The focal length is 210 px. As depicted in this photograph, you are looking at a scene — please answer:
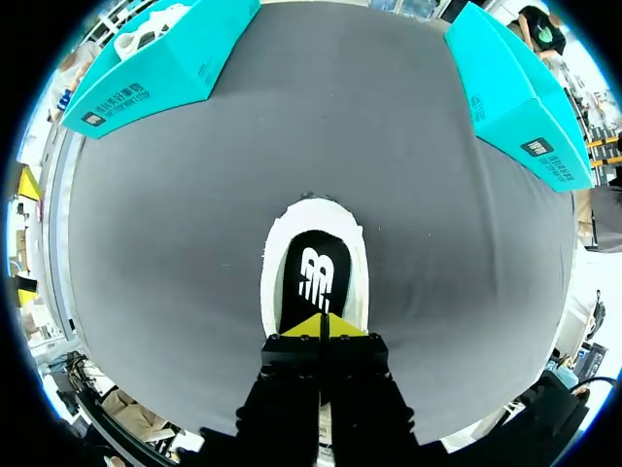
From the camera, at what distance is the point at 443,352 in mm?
237

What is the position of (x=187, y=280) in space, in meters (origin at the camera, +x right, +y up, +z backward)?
(-0.177, -0.052, -0.212)

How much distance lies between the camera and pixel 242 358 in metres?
0.220

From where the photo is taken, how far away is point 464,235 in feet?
0.754

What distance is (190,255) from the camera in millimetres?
211

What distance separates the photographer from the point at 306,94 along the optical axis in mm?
211

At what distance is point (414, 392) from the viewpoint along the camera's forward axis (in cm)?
23.8

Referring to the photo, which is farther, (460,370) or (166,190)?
(460,370)

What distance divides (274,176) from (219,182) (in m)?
0.069

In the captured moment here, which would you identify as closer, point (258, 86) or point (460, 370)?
point (258, 86)

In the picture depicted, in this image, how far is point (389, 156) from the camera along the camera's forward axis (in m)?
0.220

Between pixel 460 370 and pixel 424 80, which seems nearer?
pixel 424 80

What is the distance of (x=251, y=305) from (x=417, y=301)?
20.1 centimetres

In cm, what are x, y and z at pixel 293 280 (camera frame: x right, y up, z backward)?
(-2.9, -3.7, -17.7)

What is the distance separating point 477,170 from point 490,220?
0.249ft

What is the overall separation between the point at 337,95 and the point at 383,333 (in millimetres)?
305

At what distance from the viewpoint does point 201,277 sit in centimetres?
21.3

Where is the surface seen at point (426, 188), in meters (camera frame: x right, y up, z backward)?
(0.122, 0.063, -0.224)

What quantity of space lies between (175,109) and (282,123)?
0.617 feet

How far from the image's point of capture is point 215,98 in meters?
0.203

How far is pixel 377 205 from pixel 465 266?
0.152 metres
